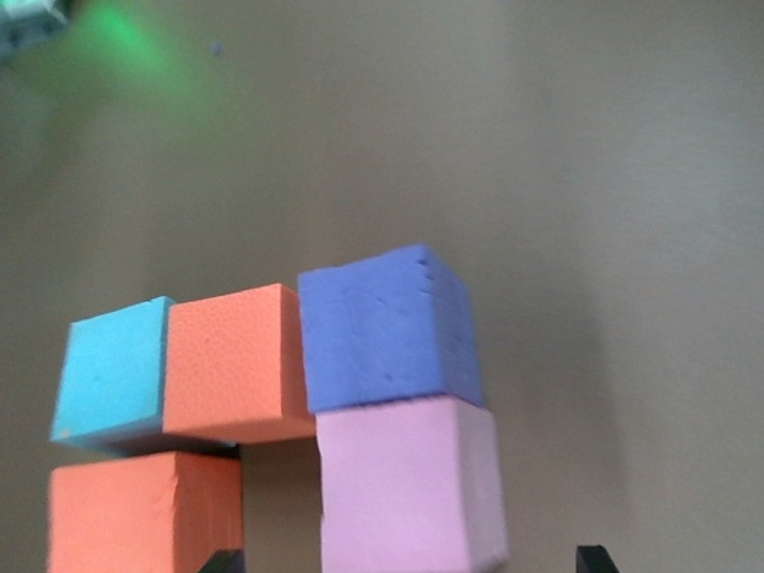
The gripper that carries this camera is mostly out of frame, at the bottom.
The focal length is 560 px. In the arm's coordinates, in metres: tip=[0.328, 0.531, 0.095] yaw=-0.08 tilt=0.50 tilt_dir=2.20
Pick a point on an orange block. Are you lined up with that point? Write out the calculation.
Orange block: at (235, 369)
Spot straight below the gripper: (456, 543)
Error right in the picture ≈ -0.096 m
Error up in the picture ≈ 0.071 m
Picture right, in the arm's axes = (cos(yaw), sin(yaw)) = (cos(-0.08), sin(-0.08)) = (0.997, -0.080)
Picture up, in the arm's axes = (-sin(yaw), cos(yaw)) = (0.080, 0.997)
Move = error right × picture right + error up × picture up = -0.096 × (0.997, -0.080) + 0.071 × (0.080, 0.997) = (-0.090, 0.078) m
Target = tip + move = (0.328, 0.531) + (-0.090, 0.078) = (0.238, 0.609) m
Distance to move = √((-0.090)² + 0.078²) = 0.119 m
Lined up (within 0.02 m)? 0.119 ≥ 0.02, so no
